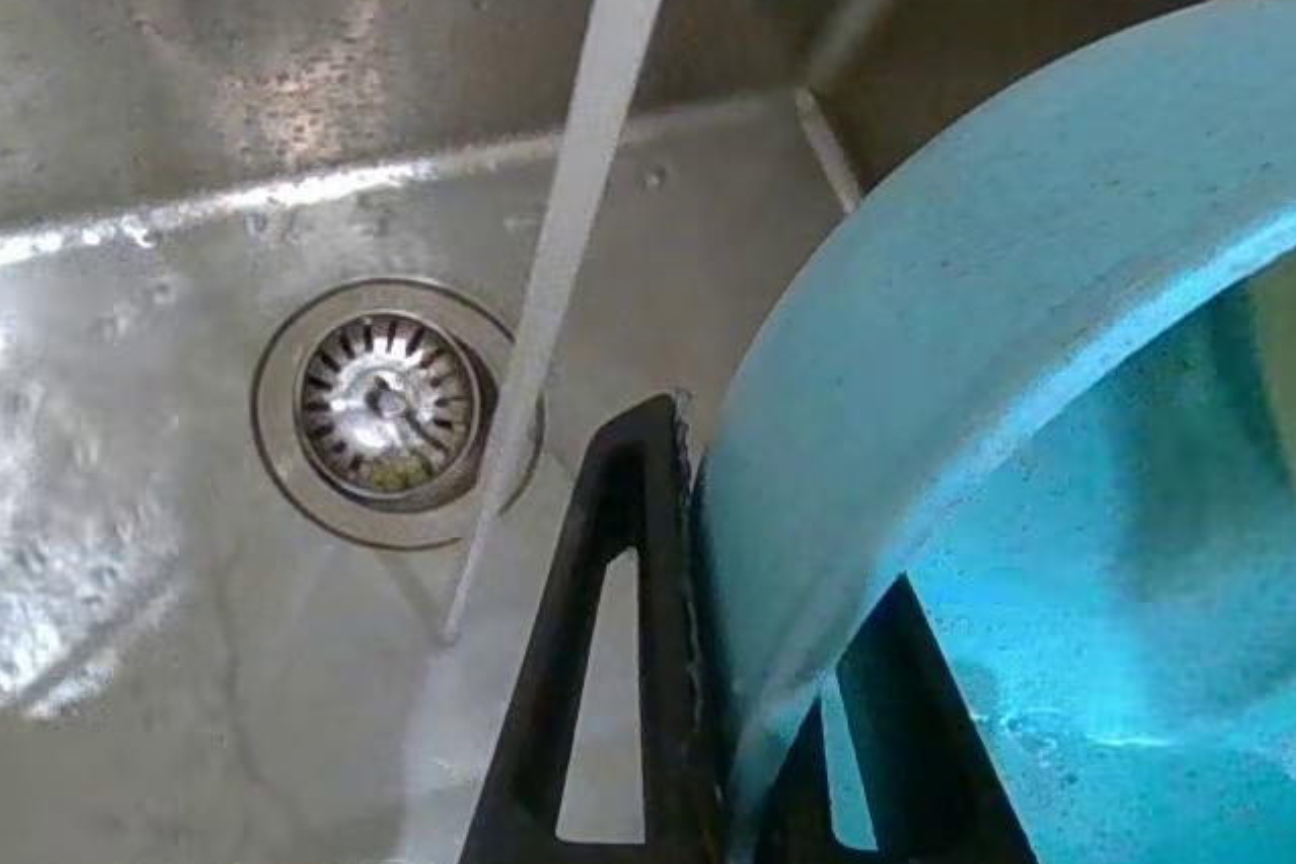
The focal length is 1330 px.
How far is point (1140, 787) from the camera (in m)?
0.182
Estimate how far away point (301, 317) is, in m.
0.527
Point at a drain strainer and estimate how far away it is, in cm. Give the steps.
Location: (374, 384)
Endpoints: (346, 537), (400, 281)
Size in pixels = √((400 − 346)² + (537 − 281)²) = 262 px
Actual size ≈ 10.9 cm
Distance = focal length × actual size ÷ size in pixels = 1330 × 10.9 ÷ 262 = 55.3 cm
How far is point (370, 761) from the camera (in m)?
0.488
